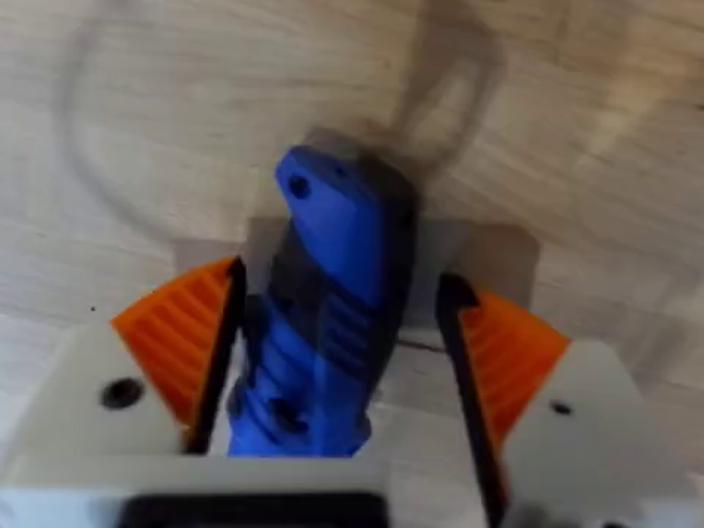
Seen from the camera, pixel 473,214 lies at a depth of 19 centimeters.
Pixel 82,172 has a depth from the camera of 19 centimeters.
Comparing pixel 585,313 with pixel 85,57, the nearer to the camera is pixel 85,57.
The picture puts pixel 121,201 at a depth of 19 centimeters.
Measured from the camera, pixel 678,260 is 19 centimeters away.
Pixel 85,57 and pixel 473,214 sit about 14 centimeters from each other.
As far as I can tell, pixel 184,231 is 20 centimeters from the camera.
